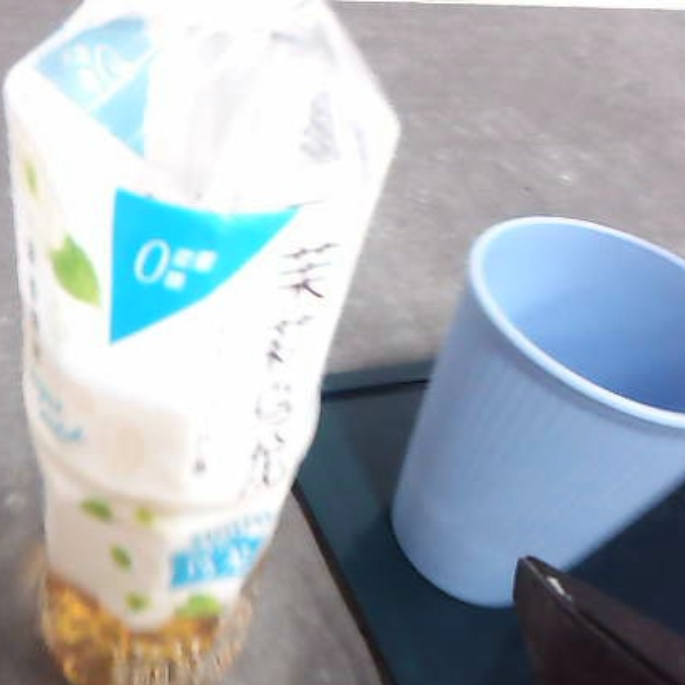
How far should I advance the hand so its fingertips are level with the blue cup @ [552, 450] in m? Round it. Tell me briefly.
About 0.07 m, forward only.
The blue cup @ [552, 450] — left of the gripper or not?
no
